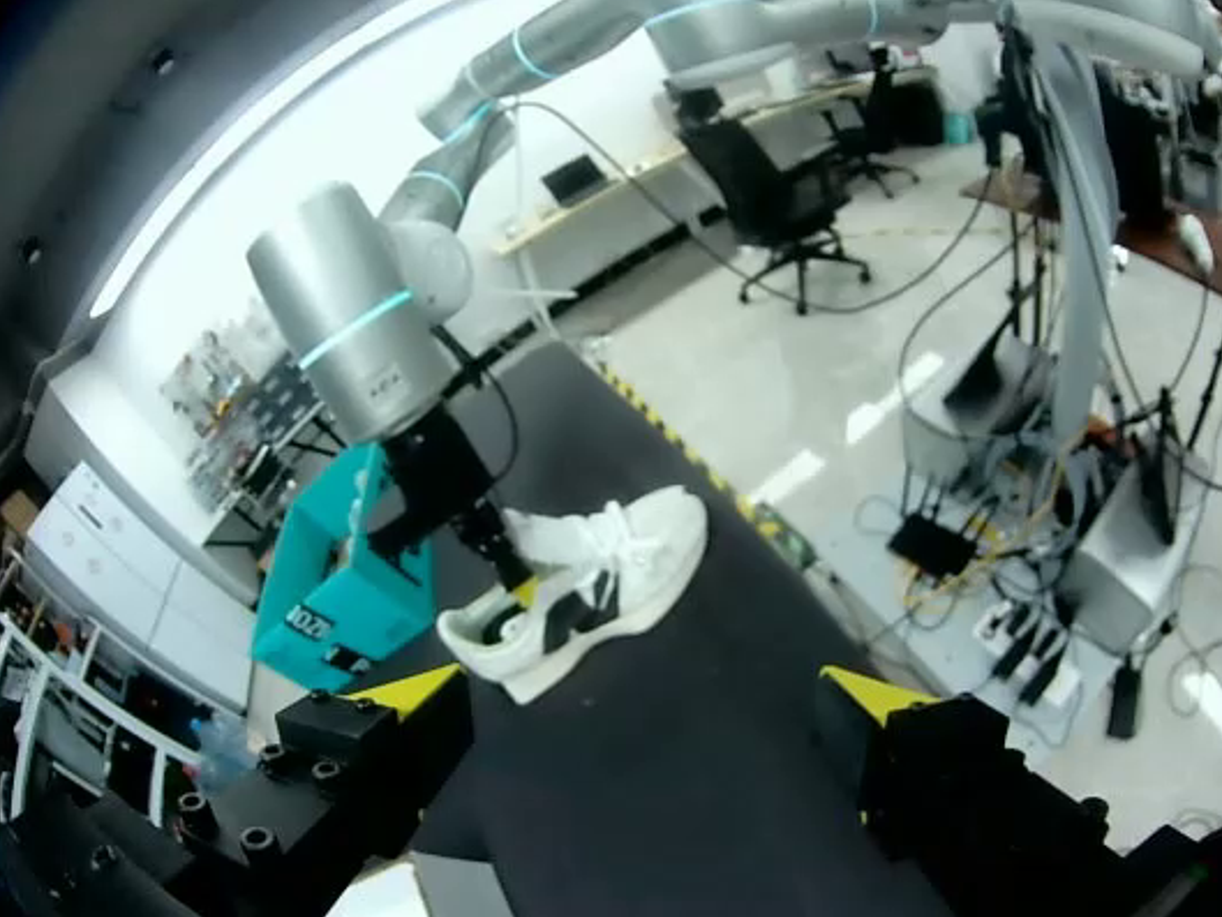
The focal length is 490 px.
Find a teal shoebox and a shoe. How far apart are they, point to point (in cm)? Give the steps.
Teal shoebox: pixel (333, 597), depth ≈ 52.7 cm
Shoe: pixel (636, 555), depth ≈ 44.9 cm
Offset across the image ≈ 40.2 cm
Depth offset = 52.7 − 44.9 = 7.8 cm
Distance = √(offset across the image² + depth offset²) = √(40.2² + 7.8²) = 40.9 cm
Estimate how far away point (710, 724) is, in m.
0.38
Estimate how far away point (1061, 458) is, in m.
0.73
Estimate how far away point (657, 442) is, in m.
0.66
